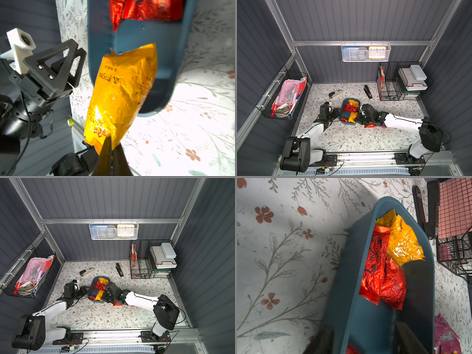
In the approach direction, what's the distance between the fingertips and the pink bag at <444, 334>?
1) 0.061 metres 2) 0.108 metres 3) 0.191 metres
2) 0.108 metres
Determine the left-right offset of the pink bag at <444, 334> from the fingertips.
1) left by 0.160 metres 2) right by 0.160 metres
2) right by 0.160 metres
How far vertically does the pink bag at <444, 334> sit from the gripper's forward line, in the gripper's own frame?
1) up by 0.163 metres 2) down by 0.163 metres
2) down by 0.163 metres
